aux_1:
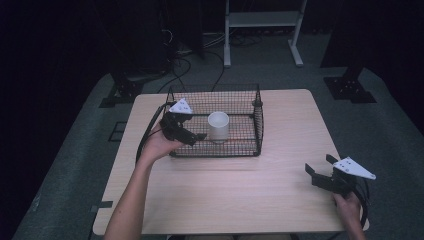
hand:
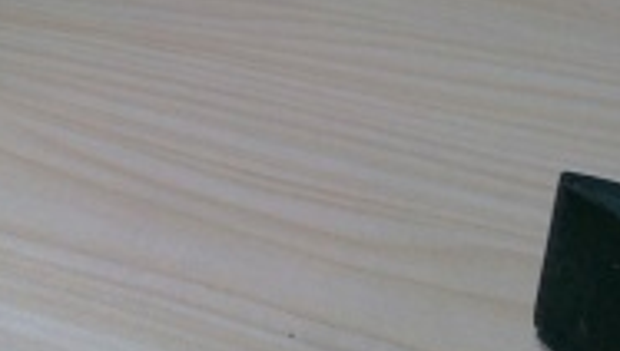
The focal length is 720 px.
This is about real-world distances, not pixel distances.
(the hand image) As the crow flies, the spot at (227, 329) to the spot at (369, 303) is 0.034 m.
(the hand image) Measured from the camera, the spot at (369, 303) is 0.172 m away.
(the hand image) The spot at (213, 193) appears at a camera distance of 0.192 m.
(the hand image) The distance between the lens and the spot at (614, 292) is 0.091 m.
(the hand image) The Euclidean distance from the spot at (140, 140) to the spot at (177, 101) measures 0.023 m.
